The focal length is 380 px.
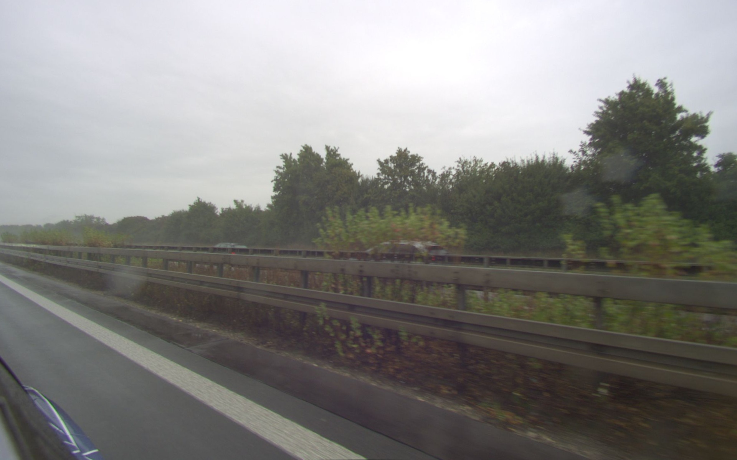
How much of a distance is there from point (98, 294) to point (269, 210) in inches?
1713

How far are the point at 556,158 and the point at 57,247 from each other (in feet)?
98.1

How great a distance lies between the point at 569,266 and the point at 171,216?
7122cm

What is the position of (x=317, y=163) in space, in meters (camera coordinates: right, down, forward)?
(-5.19, -7.23, 43.51)

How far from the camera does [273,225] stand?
48.7 meters

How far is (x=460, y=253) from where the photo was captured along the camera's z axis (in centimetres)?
3031

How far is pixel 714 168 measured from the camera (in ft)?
69.6

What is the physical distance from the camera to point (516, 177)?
28.9m

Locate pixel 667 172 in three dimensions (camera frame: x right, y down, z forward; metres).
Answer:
(17.72, -3.20, 22.28)

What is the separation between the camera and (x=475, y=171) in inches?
1349

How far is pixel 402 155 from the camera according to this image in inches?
1391

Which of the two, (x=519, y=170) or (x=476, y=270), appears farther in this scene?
(x=519, y=170)

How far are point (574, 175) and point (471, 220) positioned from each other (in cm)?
798

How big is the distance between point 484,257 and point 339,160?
21.5m

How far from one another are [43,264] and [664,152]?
3344 centimetres

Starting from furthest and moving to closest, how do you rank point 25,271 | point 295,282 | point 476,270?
point 25,271 > point 476,270 > point 295,282

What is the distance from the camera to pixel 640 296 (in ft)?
10.1

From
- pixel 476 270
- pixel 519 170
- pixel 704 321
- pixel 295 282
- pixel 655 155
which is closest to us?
pixel 704 321

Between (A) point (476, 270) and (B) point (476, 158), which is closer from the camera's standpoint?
(A) point (476, 270)

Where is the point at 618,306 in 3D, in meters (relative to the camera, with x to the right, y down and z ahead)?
(2.33, 0.69, 3.49)

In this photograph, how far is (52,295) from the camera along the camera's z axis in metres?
9.94

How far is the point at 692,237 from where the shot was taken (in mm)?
3028

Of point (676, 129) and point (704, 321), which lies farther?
point (676, 129)
